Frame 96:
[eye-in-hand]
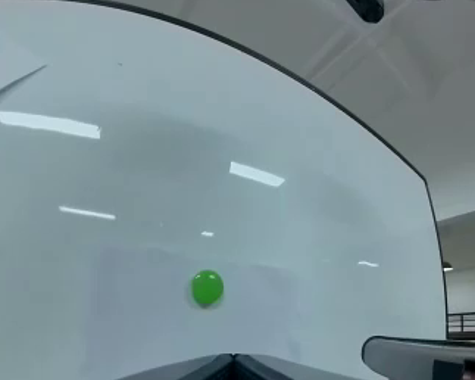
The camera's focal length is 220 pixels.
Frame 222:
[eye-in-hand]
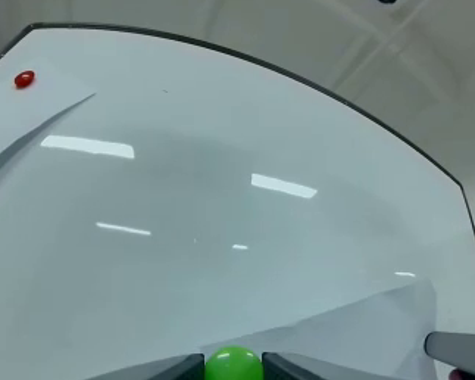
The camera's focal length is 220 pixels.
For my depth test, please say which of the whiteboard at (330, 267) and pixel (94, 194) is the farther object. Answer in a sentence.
The farther one is the whiteboard at (330, 267).
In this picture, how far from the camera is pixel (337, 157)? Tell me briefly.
About 13.2 in from the camera.
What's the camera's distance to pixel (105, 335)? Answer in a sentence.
The camera is 5.3 in from pixel (105, 335).
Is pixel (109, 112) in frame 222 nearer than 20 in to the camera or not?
yes
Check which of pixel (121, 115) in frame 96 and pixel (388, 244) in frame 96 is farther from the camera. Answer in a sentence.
Pixel (388, 244) in frame 96 is further away.
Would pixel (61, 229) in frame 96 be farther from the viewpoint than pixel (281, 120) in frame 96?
no
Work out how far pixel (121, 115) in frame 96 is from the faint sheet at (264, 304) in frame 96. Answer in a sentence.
The distance is about 9.6 in.
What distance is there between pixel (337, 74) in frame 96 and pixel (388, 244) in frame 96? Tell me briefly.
~78.4 in
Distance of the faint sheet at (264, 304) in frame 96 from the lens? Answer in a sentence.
It's about 7.9 in away.
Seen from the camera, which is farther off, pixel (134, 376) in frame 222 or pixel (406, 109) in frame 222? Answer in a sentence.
Pixel (406, 109) in frame 222 is more distant.
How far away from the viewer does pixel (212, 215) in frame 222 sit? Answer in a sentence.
Its depth is about 8.6 in.
